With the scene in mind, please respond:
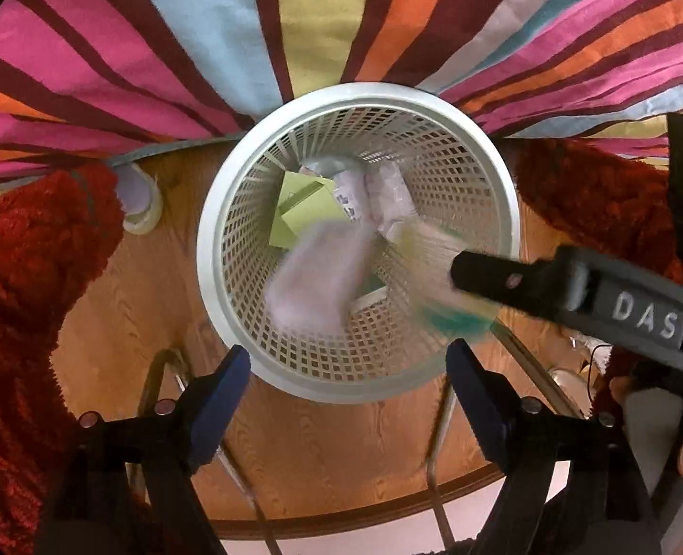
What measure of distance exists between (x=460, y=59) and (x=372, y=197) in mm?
239

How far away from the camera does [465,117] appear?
0.546 ft

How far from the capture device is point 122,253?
0.379 metres

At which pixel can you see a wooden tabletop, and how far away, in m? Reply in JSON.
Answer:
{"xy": [319, 451], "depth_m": 0.557}

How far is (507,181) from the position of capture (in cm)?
19.2

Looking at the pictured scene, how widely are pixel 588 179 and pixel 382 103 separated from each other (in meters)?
0.223

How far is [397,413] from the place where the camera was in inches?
22.06

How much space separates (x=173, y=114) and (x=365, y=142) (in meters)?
0.195

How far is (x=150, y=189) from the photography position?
13.24 inches

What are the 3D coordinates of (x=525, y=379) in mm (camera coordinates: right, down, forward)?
(470, 265, 617)

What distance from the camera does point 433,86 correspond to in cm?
14.4

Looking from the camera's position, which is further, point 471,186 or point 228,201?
point 471,186

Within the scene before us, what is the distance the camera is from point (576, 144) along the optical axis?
0.214 meters

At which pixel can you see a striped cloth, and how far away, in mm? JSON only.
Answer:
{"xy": [166, 58], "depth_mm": 77}

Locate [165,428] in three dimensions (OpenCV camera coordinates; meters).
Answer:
(-0.050, 0.042, 0.064)

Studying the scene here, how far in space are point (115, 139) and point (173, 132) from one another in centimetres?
4.6

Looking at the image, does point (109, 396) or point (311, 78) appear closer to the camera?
point (311, 78)

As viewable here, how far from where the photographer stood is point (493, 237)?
231 millimetres

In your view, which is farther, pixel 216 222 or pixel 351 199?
pixel 351 199
